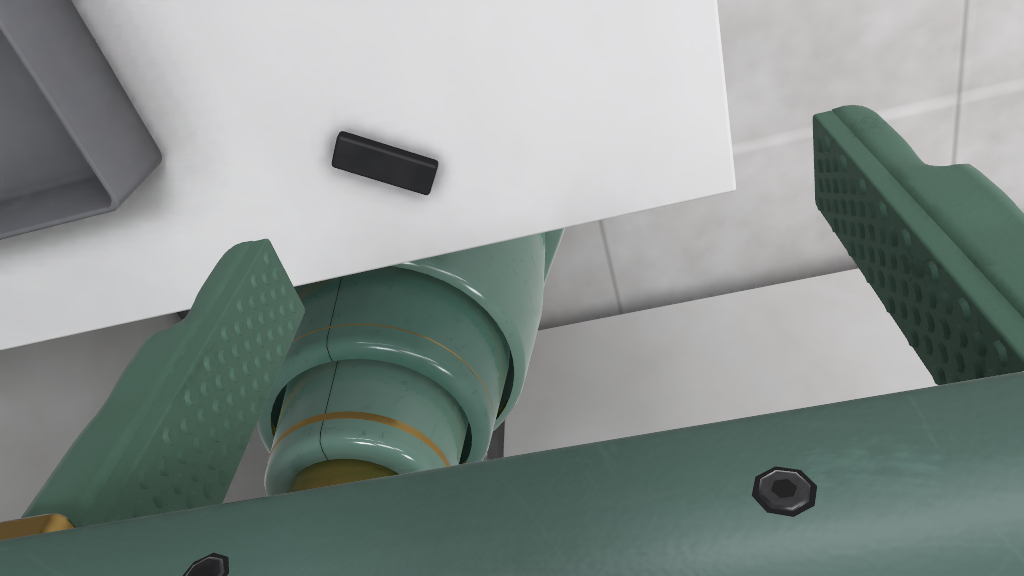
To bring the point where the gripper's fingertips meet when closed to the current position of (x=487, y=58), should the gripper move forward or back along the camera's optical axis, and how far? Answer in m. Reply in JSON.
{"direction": "forward", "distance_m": 0.182}

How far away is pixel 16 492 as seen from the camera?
3.088 ft

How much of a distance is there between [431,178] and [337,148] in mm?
47

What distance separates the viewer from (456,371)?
0.707m

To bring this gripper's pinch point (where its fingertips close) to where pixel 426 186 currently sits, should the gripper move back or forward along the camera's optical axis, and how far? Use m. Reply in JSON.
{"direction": "forward", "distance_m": 0.212}

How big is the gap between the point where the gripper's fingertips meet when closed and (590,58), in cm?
20.5

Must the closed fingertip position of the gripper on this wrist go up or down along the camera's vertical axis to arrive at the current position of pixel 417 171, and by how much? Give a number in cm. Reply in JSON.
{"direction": "up", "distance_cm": 4.3}

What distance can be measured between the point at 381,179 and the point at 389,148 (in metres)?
0.016

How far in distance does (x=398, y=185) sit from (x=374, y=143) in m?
0.023

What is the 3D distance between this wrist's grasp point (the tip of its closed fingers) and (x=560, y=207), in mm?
228

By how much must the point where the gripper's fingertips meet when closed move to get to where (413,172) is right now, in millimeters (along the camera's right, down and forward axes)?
(-53, -43, 207)

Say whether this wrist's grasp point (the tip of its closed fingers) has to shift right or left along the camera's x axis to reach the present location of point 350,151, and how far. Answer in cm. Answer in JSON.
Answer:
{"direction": "left", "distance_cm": 8.3}

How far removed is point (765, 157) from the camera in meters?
1.245

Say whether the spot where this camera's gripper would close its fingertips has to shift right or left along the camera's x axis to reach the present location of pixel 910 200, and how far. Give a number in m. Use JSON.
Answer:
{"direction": "right", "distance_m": 0.053}

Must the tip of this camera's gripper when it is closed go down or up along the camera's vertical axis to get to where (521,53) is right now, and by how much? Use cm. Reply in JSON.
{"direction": "up", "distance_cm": 9.2}

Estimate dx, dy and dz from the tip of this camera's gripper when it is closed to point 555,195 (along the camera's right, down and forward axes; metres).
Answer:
(0.017, -0.033, 0.222)

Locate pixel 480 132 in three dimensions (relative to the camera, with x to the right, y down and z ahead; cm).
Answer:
(-1.5, -7.5, 35.5)

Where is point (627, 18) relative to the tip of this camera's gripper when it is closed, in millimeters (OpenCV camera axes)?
(46, -104, 171)

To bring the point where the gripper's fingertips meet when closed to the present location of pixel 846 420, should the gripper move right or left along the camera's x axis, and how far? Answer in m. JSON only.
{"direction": "right", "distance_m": 0.023}

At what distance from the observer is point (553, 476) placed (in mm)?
65
